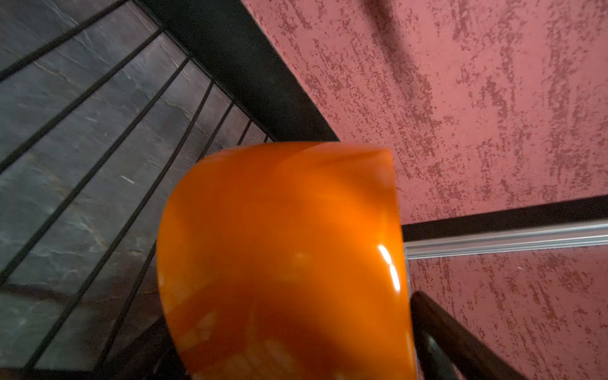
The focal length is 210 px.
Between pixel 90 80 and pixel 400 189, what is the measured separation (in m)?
0.44

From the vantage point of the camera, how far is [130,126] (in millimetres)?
117

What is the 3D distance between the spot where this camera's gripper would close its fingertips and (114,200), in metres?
0.10

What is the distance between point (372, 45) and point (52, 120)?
0.28m

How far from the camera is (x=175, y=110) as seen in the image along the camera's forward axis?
14.1 centimetres

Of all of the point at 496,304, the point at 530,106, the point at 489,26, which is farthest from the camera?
the point at 496,304

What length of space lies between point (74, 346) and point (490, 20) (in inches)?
14.96

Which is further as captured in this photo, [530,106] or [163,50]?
[530,106]

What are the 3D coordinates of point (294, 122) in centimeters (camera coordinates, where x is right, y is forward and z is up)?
(-0.4, 16.6, 4.5)

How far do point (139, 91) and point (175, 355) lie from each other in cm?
13.0

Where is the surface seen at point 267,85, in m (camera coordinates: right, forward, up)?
(-0.023, 0.145, 0.063)

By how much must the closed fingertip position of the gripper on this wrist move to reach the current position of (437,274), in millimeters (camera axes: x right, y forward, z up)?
(328, 414, -150)

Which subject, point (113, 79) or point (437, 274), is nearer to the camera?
point (113, 79)

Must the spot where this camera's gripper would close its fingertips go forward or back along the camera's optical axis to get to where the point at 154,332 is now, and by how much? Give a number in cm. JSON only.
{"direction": "back", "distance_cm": 2.1}

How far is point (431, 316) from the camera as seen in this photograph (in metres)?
0.08

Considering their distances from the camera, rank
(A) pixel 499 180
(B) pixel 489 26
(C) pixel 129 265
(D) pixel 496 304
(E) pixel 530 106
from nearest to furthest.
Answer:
(C) pixel 129 265 → (B) pixel 489 26 → (E) pixel 530 106 → (A) pixel 499 180 → (D) pixel 496 304

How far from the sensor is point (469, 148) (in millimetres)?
327

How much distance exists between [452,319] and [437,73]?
28.1cm

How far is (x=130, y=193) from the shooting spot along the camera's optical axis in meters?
0.11

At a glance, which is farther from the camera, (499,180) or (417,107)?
(499,180)

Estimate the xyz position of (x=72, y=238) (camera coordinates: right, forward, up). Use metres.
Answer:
(-0.097, 0.090, -0.022)

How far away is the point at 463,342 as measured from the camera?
6.3 cm

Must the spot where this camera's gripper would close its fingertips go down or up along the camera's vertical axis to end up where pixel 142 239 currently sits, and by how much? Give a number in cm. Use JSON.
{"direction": "up", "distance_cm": 2.4}

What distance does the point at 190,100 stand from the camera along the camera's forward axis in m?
0.15

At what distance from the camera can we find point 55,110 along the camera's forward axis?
0.10 m

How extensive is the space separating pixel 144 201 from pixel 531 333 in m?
0.60

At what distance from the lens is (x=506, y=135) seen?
30.1cm
